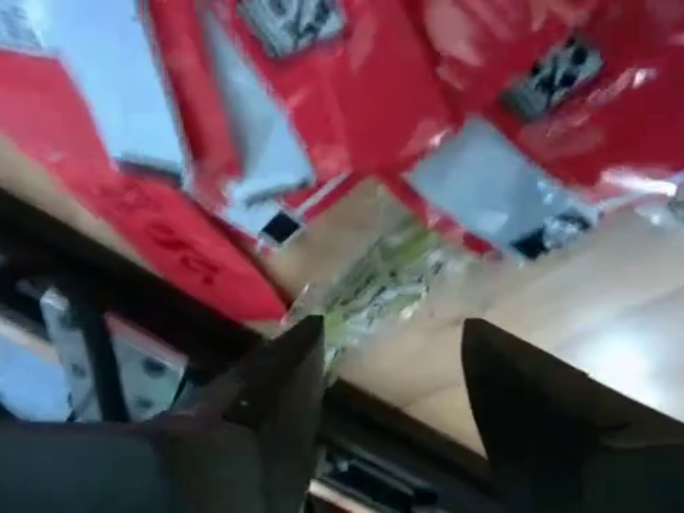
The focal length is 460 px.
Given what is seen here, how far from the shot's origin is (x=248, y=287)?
14.8 centimetres

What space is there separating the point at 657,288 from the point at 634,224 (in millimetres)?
21

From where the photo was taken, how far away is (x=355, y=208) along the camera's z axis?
0.114 m

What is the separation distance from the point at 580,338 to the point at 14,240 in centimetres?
18.2

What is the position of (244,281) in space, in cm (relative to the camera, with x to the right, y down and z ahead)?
(-3.1, 0.8, 14.6)

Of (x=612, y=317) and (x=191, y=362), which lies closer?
(x=612, y=317)

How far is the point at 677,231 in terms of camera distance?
8.7 cm

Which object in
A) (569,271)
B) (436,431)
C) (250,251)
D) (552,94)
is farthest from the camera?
(436,431)

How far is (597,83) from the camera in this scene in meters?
0.066

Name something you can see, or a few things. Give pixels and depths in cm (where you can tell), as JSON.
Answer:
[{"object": "greenish-yellow packet", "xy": [371, 285], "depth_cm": 12.8}, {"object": "red packets", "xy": [465, 99]}]

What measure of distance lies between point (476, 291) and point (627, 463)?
0.242 ft

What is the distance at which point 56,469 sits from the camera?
3.9cm

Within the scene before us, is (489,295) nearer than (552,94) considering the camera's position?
No

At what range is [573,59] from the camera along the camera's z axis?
6.5 centimetres

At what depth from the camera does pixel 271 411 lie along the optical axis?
65 mm

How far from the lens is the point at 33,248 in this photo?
160 millimetres

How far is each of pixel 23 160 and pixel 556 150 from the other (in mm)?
152

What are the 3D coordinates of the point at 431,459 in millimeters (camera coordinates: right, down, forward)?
(33, 75, 168)
